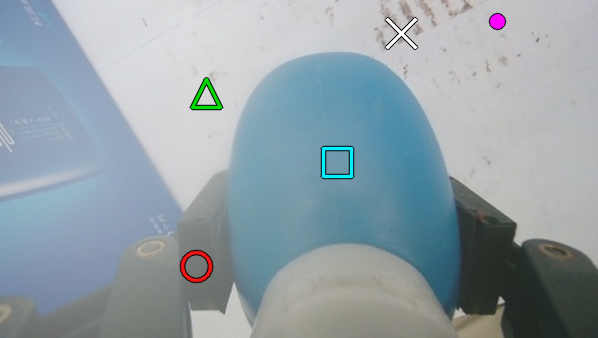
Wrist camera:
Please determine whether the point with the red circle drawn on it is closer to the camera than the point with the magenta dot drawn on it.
yes
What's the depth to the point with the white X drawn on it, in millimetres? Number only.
199
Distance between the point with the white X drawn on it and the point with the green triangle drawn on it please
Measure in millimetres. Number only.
137
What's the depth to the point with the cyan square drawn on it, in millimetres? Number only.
76
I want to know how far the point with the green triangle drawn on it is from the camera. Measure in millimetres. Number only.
215
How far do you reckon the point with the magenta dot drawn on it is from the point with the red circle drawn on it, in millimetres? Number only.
226
